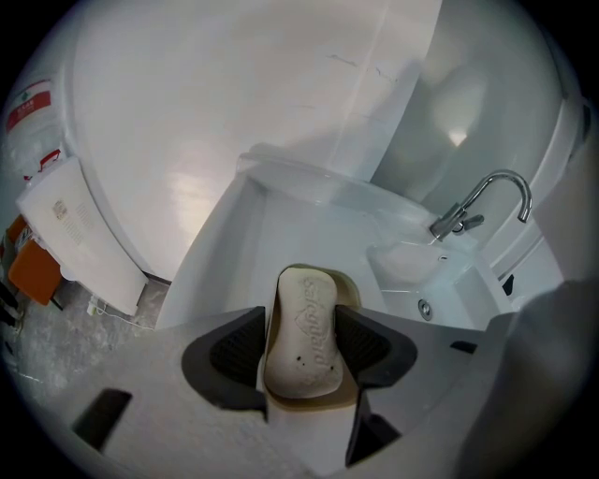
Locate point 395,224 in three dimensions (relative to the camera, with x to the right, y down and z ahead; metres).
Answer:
(0.206, -0.030, 0.272)

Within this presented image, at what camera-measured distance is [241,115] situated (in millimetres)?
184

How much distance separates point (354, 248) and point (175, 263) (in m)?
0.650

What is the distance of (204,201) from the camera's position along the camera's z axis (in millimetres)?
297

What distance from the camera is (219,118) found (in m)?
0.183

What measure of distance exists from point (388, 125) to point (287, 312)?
1.040 feet

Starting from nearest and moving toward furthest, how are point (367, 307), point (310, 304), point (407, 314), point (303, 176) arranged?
point (310, 304) → point (367, 307) → point (303, 176) → point (407, 314)

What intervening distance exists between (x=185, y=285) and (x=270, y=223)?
125 mm

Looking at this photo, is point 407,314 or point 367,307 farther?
point 407,314

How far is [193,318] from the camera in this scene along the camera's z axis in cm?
7.4

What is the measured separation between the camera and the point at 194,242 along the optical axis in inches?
4.33

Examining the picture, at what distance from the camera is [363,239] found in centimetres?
21.6

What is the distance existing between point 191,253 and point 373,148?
0.314 metres

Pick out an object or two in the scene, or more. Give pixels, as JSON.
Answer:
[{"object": "beige soap dish", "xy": [348, 285]}]

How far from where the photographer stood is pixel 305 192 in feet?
0.805

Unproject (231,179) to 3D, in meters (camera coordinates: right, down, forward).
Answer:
(-0.143, -0.124, 0.265)

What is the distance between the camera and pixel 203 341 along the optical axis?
4.8 centimetres

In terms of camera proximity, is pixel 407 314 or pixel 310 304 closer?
pixel 310 304
